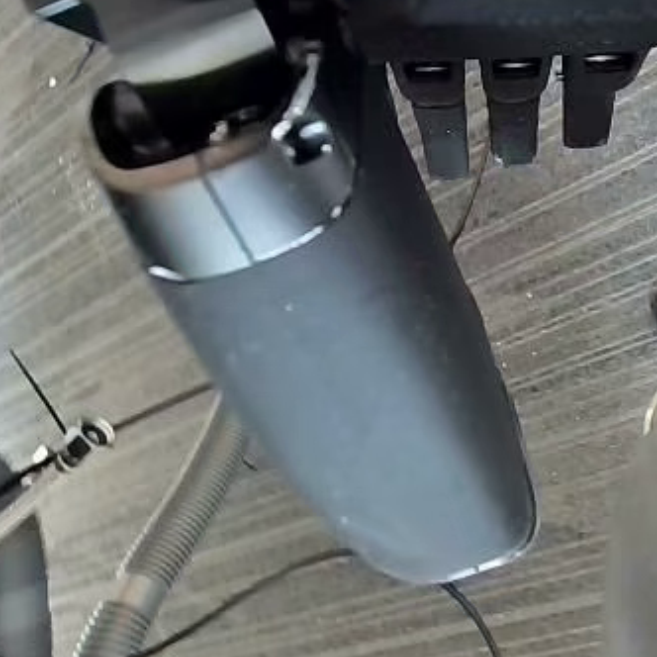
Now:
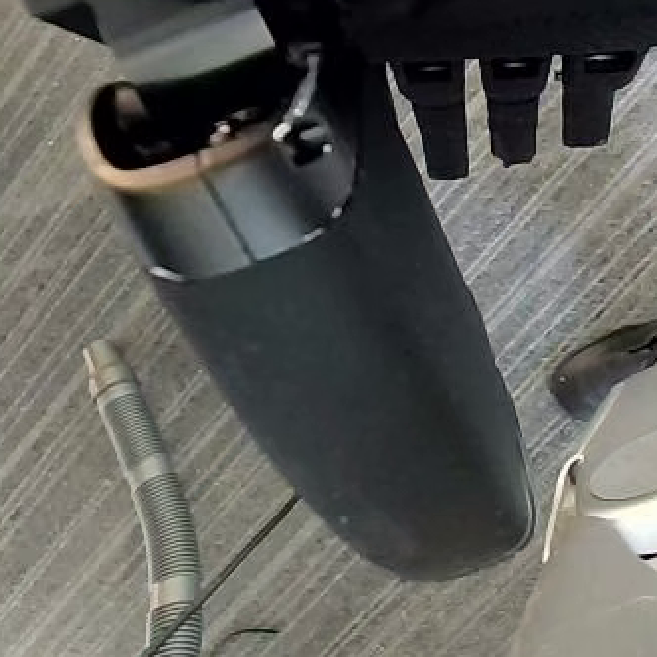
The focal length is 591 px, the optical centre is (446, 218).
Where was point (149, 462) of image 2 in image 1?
hidden
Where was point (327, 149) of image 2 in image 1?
on the gripper
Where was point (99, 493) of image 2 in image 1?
hidden
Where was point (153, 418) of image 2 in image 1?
hidden
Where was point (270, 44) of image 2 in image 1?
on the gripper
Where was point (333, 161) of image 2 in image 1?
on the gripper
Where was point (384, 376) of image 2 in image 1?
on the gripper
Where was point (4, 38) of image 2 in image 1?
out of view
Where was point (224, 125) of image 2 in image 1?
on the gripper
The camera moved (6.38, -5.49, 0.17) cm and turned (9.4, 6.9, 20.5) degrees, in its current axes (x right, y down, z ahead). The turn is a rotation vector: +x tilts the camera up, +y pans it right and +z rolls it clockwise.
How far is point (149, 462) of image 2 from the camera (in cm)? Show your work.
In image 1: hidden, so can't triangulate
Depth ≈ 67.6 cm
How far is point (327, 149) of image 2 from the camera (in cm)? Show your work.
In image 1: it moves with the camera, so can't triangulate
Depth ≈ 6.1 cm
